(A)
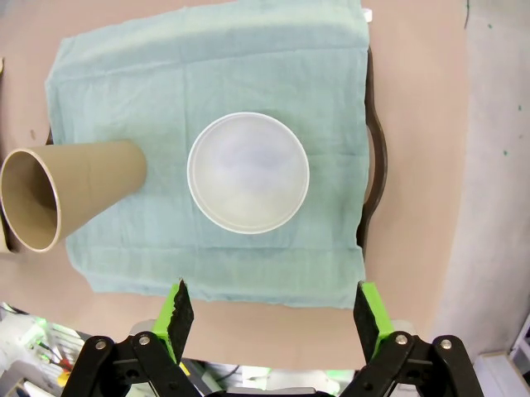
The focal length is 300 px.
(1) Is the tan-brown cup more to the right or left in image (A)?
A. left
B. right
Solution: A.
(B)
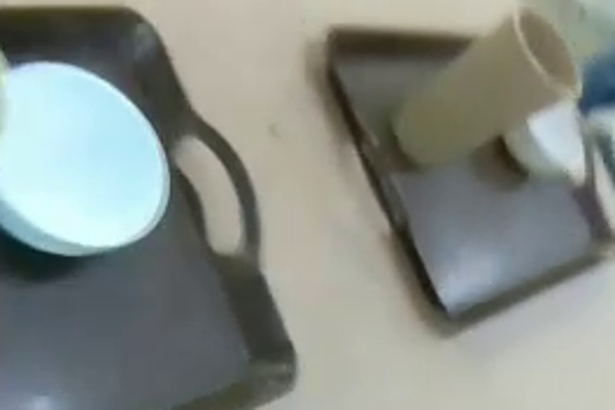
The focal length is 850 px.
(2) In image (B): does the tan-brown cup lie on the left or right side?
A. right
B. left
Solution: A.
